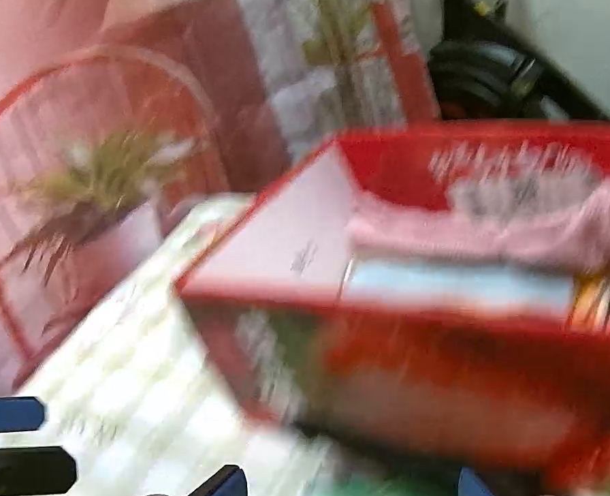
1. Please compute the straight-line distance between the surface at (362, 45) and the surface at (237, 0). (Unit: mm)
284 millimetres
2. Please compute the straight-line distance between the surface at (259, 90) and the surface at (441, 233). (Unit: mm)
537 millimetres
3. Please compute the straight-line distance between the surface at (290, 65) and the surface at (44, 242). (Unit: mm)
500 millimetres
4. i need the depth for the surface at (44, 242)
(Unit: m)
0.647 metres
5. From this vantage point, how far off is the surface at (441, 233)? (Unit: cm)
40.3 centimetres
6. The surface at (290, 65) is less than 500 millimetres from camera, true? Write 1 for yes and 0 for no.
0
